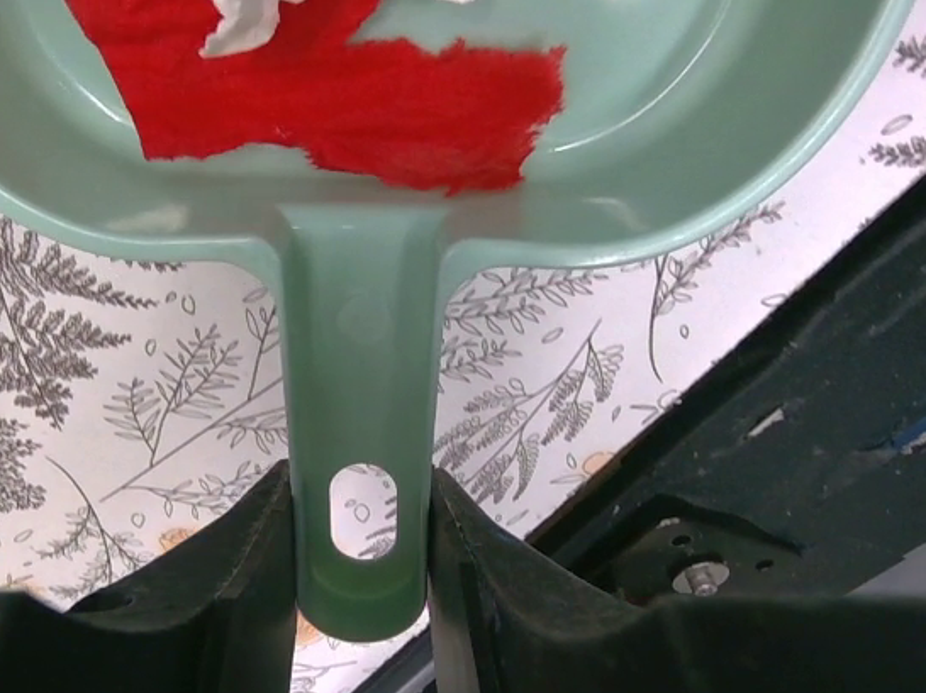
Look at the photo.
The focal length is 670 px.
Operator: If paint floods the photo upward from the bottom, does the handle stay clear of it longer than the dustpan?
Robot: no
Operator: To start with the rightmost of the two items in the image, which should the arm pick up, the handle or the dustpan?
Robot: the dustpan
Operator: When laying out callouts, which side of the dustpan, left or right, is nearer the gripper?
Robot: left
